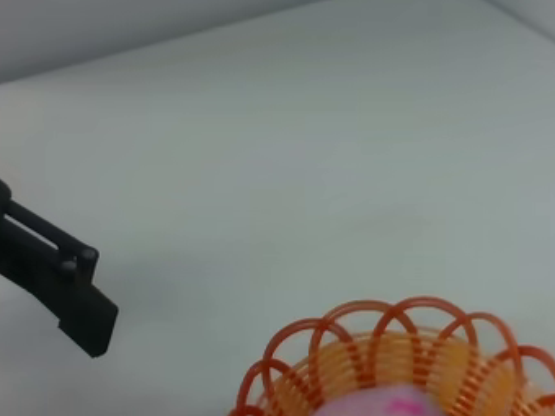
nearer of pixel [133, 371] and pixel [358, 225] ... pixel [133, 371]
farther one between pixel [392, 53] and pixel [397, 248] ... pixel [392, 53]
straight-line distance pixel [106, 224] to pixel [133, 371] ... 13 cm
